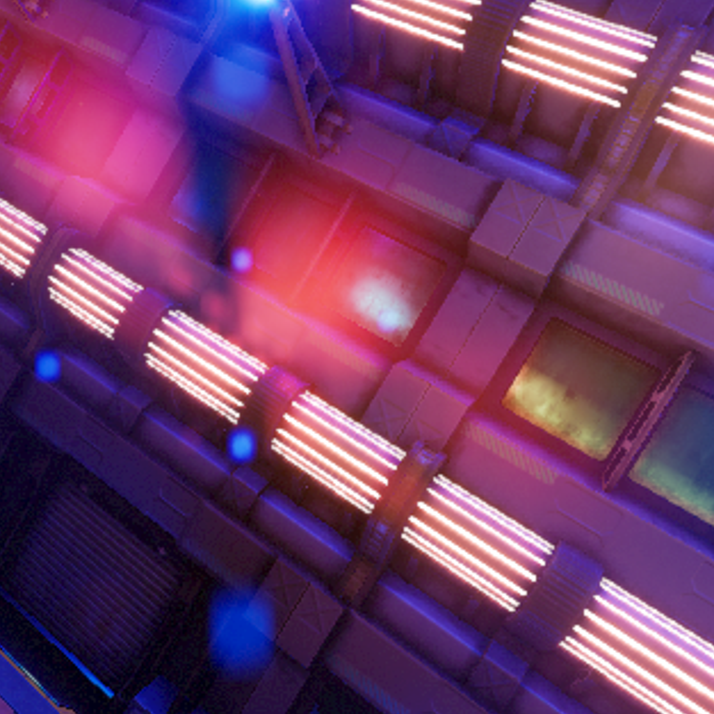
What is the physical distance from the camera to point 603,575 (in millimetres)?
7381

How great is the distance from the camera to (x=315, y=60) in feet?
23.8

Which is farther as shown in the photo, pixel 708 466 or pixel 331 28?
pixel 331 28

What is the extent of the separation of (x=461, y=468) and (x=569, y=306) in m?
2.10

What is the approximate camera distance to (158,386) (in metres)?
8.91

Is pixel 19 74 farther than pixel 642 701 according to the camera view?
Yes

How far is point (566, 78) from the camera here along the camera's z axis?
25.1ft

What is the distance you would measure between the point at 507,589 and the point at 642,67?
5023 millimetres

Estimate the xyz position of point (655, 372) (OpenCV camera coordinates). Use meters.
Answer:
(3.01, 0.15, 8.20)

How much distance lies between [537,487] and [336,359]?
2.41 meters

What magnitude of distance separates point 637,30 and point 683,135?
1256 mm

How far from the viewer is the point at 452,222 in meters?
8.11

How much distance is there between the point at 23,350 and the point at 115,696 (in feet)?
14.6

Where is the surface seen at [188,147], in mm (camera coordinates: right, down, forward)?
(-2310, -2836, 9529)

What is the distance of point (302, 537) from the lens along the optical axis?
8287 millimetres

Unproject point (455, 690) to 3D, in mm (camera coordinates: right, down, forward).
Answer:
(894, 3263, 7503)

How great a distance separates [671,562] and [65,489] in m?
7.03

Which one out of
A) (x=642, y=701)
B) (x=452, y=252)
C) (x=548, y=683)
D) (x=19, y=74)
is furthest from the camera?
(x=19, y=74)

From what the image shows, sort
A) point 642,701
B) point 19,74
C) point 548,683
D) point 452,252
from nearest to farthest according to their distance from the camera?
point 642,701
point 548,683
point 452,252
point 19,74

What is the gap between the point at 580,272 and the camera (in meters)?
7.77

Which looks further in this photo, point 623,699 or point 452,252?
point 452,252

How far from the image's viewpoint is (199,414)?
351 inches

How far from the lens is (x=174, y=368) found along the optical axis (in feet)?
26.4
